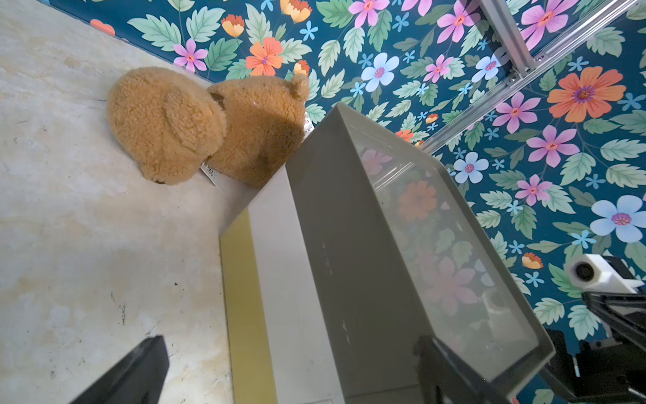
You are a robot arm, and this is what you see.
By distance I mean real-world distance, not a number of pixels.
the spot at <574, 165> to the spot at <540, 6> straight line:
339 mm
estimated depth of the spot at <574, 165>:
681 mm
viewer distance to the spot at <137, 360>:
74 mm
estimated 3D distance, the spot at <403, 252> to the spot at <563, 192>:
741 mm
line length the spot at <363, 202> to the spot at <137, 360>:
142 mm
the spot at <540, 6> depth (from camera):
614 mm
camera-to-spot at <563, 192> distance:
687 mm
